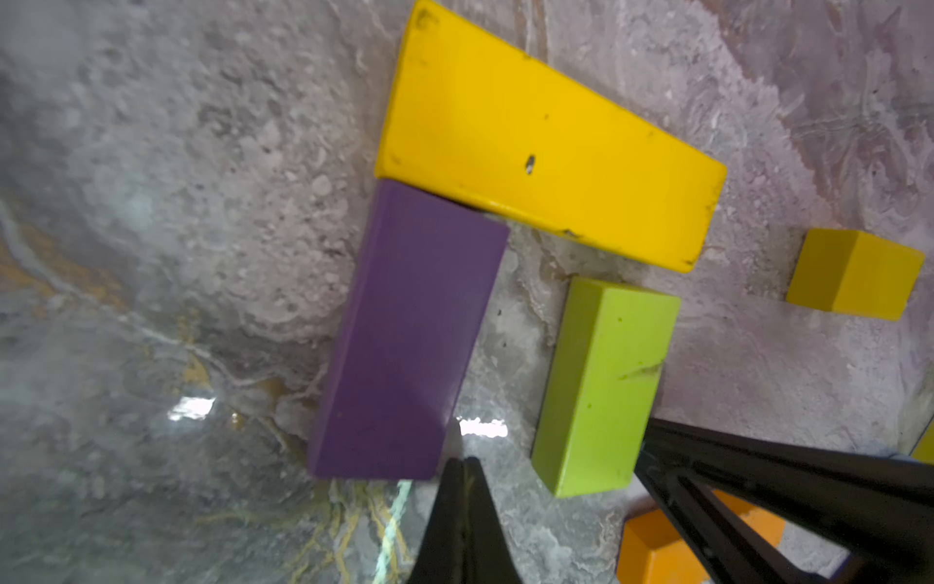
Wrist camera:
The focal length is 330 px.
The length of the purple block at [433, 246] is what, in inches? Roughly 2.3 in at its longest.
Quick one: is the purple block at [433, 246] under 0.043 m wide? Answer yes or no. Yes
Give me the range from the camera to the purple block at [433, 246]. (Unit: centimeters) Around 6.7 cm.
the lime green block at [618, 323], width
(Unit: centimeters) It measures about 3.2 cm.
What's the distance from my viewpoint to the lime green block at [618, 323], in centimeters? Close to 8.9 cm.
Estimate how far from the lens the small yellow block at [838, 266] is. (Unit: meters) About 0.125 m from the camera.
